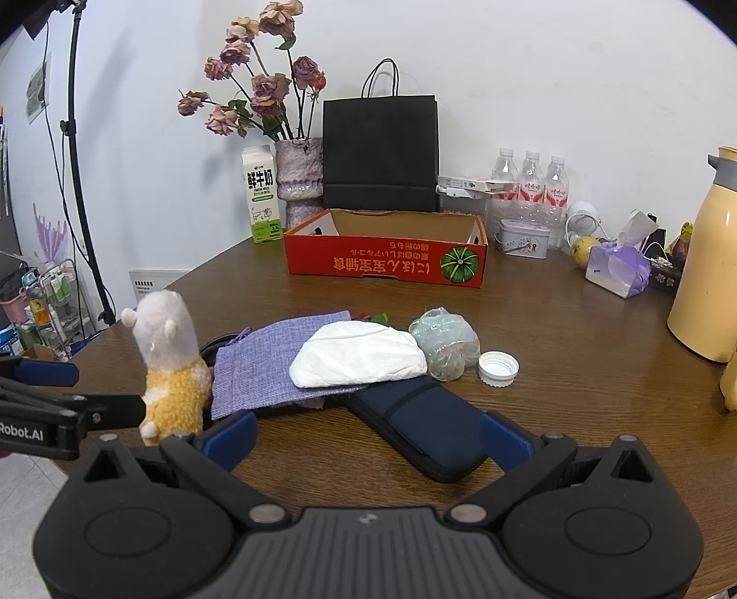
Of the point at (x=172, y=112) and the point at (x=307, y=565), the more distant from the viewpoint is the point at (x=172, y=112).
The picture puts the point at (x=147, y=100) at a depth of 78.4 cm.
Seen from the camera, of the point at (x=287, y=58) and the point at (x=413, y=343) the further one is the point at (x=287, y=58).
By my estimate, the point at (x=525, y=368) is 33.8 cm from the camera.
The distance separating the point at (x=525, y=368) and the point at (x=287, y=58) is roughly 90.6 cm.
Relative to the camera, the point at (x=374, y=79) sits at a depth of 65.7 cm.
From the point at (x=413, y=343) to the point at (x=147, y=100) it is 123.7 cm.
